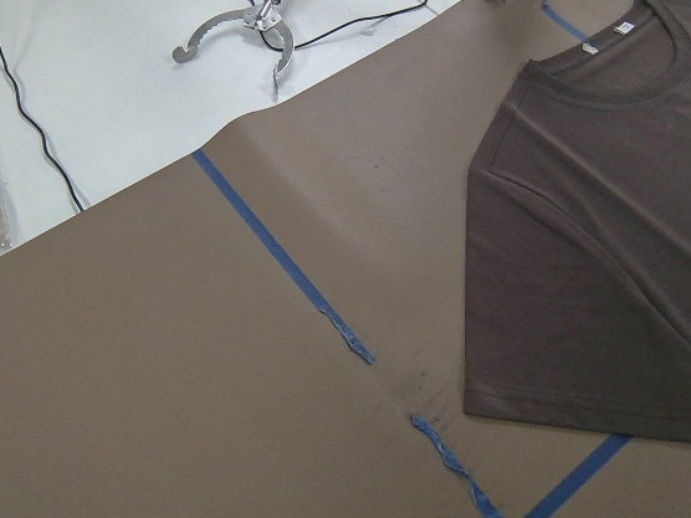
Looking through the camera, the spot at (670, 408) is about 0.412 m away.
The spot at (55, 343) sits 0.435 m from the camera.
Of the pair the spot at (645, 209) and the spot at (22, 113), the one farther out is the spot at (22, 113).
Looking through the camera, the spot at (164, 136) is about 0.669 m away.
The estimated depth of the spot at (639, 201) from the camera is 0.499 m.
